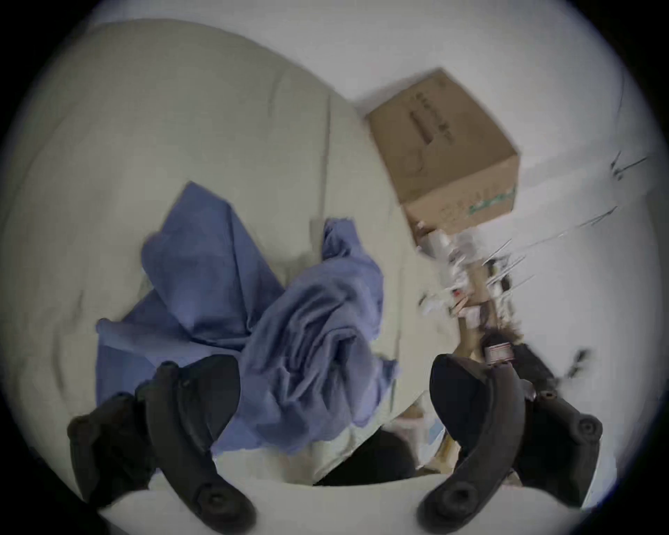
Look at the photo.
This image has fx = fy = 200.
Checking: how far is the spot at (488,322) from my camera right now (centimetres)? Leave out the unit. 127.4
What distance separates the spot at (488,322) from the spot at (259,428) (centimetres)? Leave out the unit. 177.2
What is the range offset of the spot at (442,329) behind the spot at (270,343) (centimetres)? Leave out the unit. 50.5
